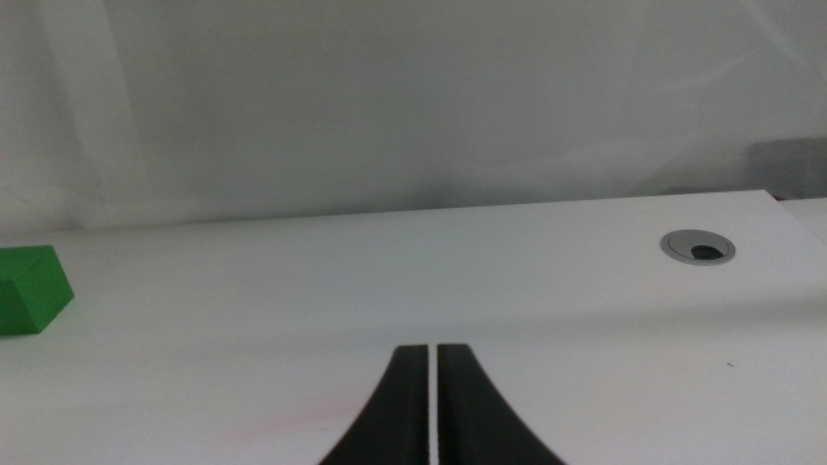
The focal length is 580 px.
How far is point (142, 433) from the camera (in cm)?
35.0
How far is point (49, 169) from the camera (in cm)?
57.6
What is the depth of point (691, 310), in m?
0.412
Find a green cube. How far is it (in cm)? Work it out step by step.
Location: (35, 291)
Endpoints: (36, 247), (36, 332)
Apparent size = 332 - 247 = 85 px
Actual size: about 6.5 cm
Distance = focal length * actual size / apparent size = 580 * 6.5 / 85 = 44.4 cm
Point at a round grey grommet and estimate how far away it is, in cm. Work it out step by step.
Location: (699, 247)
Endpoints: (662, 248), (734, 248)
Apparent size = 734 - 662 = 72 px
Actual size: about 5.7 cm
Distance = focal length * actual size / apparent size = 580 * 5.7 / 72 = 45.9 cm
